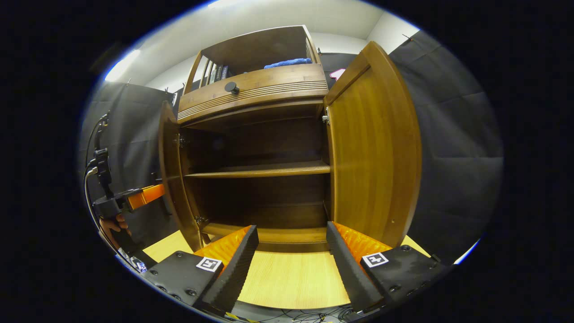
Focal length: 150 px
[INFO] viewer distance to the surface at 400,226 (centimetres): 10.0
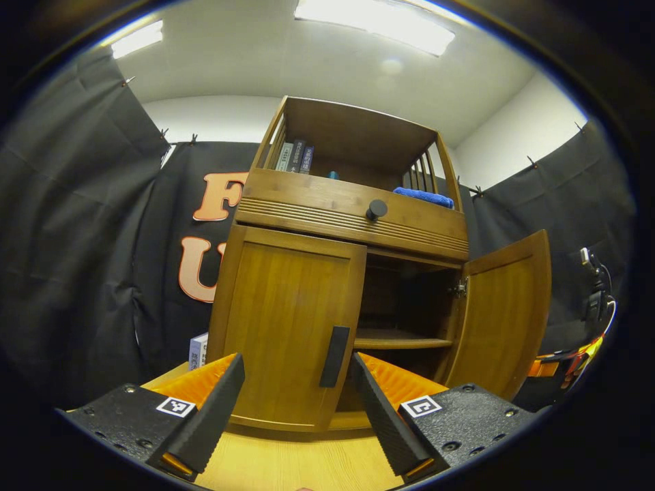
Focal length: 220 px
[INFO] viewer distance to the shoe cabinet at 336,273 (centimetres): 42.1
